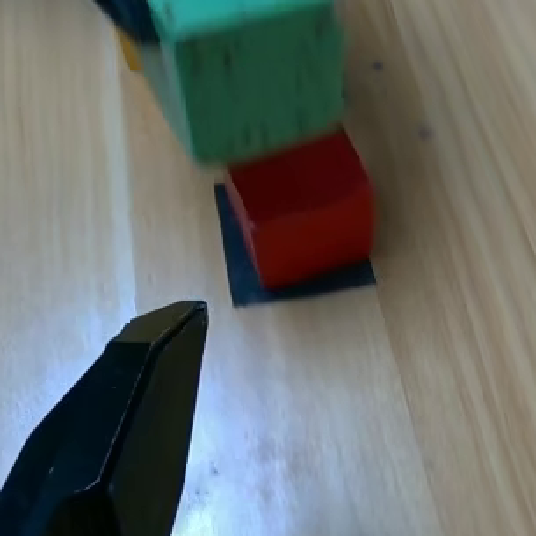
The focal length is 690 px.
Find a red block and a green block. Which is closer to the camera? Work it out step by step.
Red block: pixel (303, 202), depth ≈ 21.5 cm
Green block: pixel (243, 71), depth ≈ 16.3 cm
Compare the depths: 16.3 < 21.5
Answer: green block
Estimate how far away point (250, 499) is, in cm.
20.5
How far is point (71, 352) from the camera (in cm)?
22.8
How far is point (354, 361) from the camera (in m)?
0.228
